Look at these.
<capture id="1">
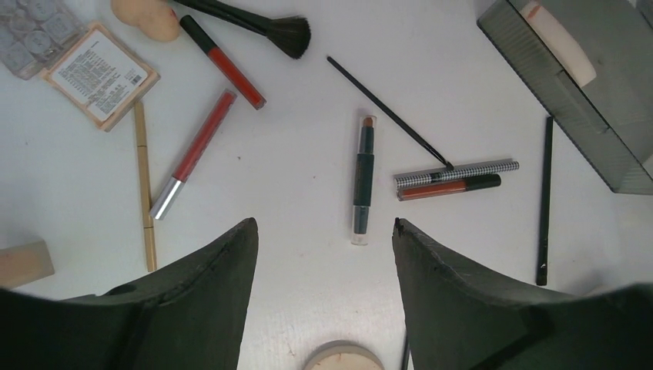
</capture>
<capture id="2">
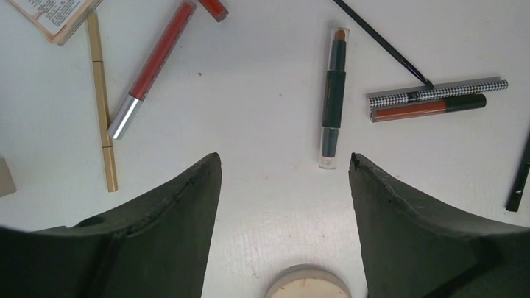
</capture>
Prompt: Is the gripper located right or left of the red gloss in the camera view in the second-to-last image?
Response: right

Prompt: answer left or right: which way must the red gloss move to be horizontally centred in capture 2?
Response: right

